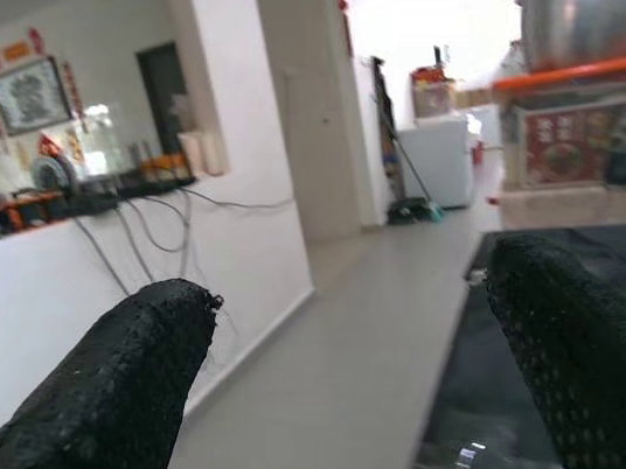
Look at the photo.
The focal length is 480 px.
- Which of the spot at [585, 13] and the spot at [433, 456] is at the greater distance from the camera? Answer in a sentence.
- For the spot at [585, 13] versus the spot at [433, 456], the deeper object is the spot at [585, 13].
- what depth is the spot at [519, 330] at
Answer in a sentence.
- The camera is separated from the spot at [519, 330] by 3 inches.
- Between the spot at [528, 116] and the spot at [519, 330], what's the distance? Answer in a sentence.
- The direct distance between the spot at [528, 116] and the spot at [519, 330] works out to 46 inches.
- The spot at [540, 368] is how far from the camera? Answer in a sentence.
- From where the picture was taken, the spot at [540, 368] is about 3 inches away.
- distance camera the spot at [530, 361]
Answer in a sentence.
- The distance between the lens and the spot at [530, 361] is 3 inches.
